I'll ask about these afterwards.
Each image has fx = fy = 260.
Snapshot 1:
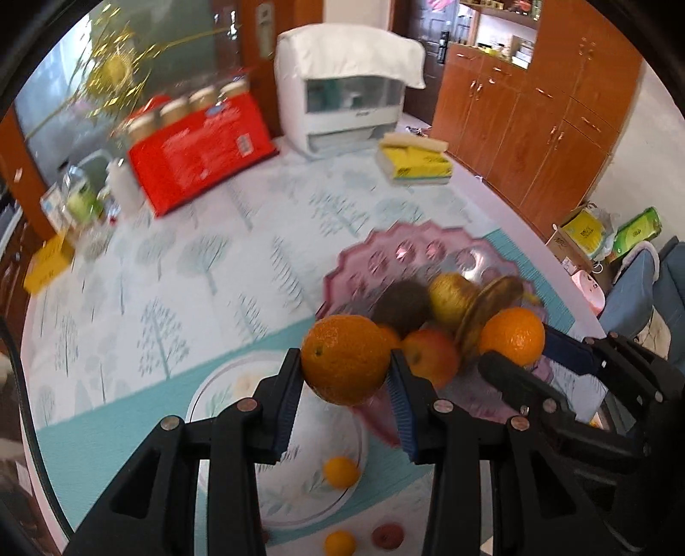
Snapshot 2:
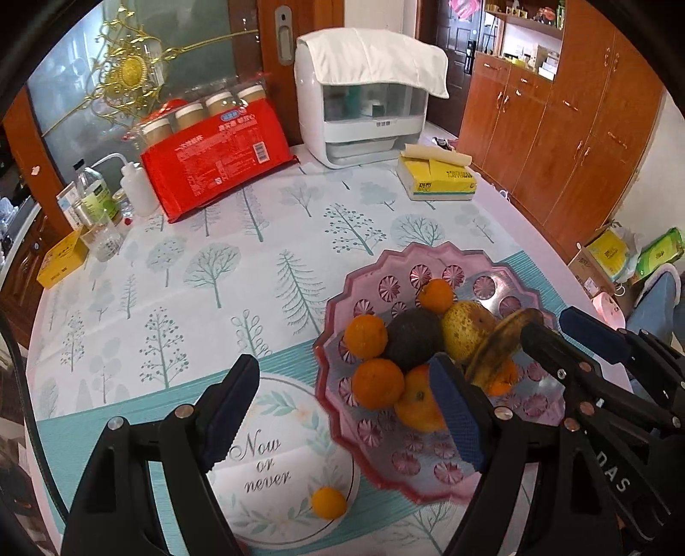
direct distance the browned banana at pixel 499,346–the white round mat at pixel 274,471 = 25.0 cm
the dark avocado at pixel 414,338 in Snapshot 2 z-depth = 24.0 cm
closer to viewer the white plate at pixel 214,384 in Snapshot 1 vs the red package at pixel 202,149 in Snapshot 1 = the white plate
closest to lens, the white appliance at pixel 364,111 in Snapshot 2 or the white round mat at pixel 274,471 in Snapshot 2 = the white round mat
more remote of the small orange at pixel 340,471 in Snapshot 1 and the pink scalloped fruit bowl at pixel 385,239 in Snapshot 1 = the pink scalloped fruit bowl
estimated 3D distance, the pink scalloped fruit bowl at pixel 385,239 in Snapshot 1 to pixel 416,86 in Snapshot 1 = 40.6 cm
